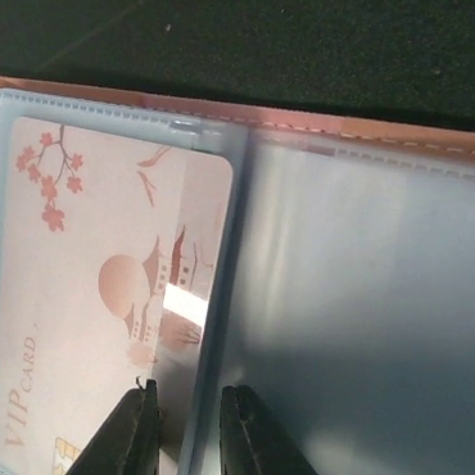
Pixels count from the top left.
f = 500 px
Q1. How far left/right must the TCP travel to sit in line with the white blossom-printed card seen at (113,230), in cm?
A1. left: 1.5 cm

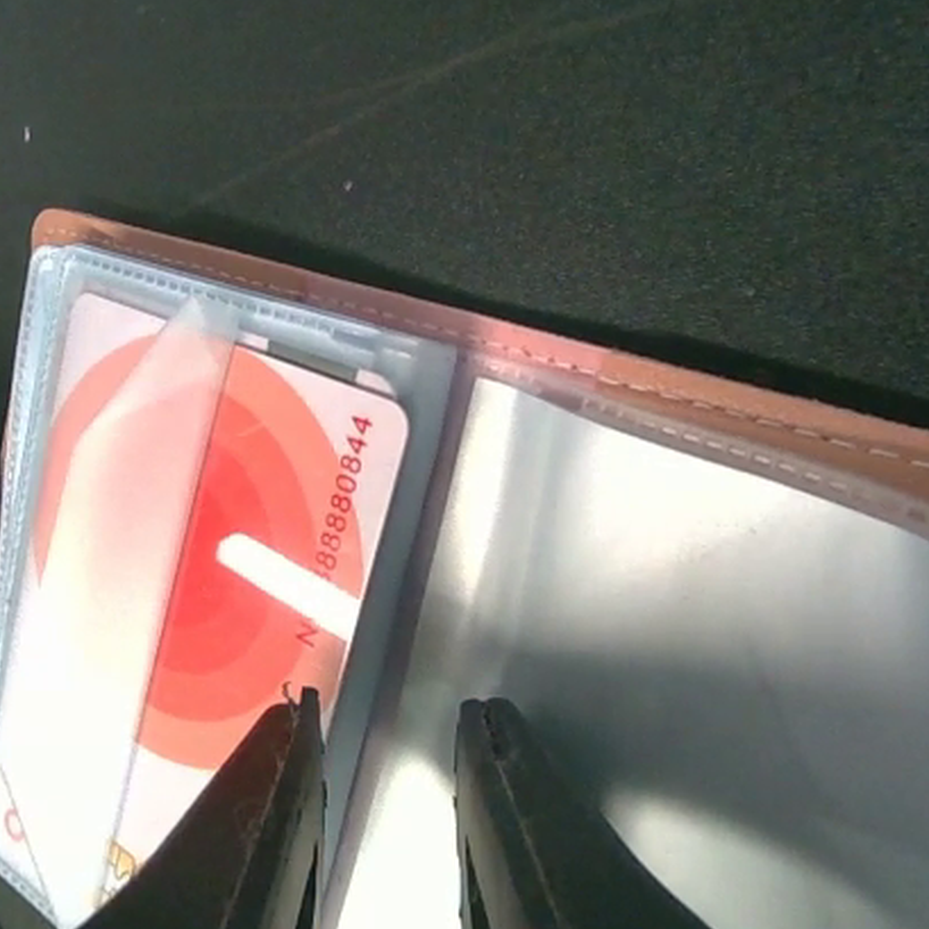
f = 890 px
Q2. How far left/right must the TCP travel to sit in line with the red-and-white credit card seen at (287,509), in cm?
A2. left: 1.2 cm

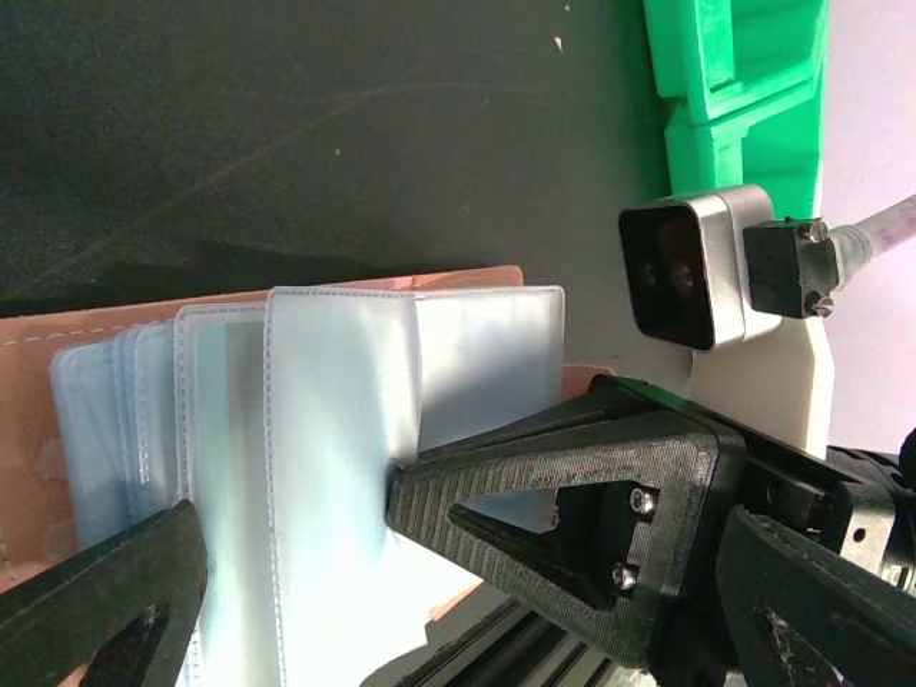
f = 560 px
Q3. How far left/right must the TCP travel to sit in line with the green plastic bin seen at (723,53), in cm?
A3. right: 13.3 cm

